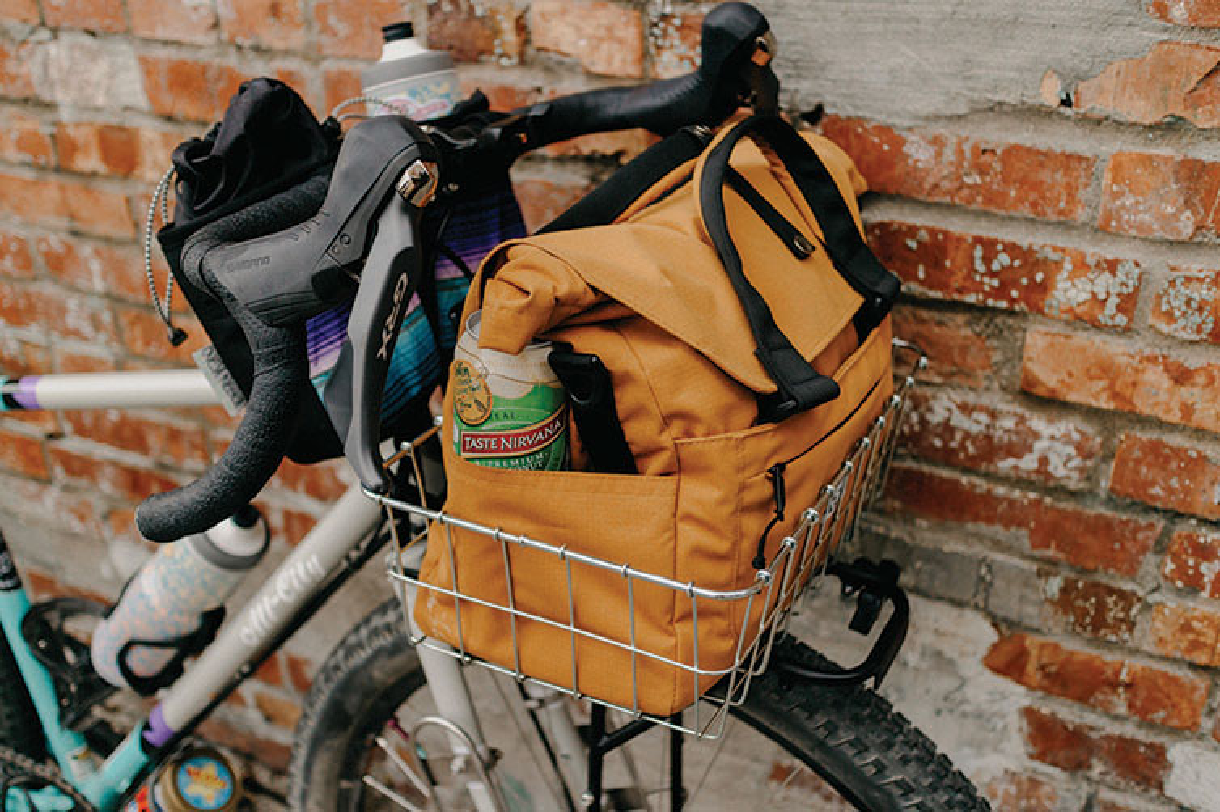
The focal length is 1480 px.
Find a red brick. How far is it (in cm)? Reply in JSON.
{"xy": [965, 169], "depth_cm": 102.6}
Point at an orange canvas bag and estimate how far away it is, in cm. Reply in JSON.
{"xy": [691, 398], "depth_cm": 78.1}
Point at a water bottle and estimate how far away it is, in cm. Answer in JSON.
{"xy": [177, 600], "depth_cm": 109.9}
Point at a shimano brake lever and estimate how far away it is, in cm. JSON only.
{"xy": [379, 322], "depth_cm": 74.8}
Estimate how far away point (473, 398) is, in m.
0.80
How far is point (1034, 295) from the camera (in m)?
1.04
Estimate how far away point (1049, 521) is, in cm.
108.9
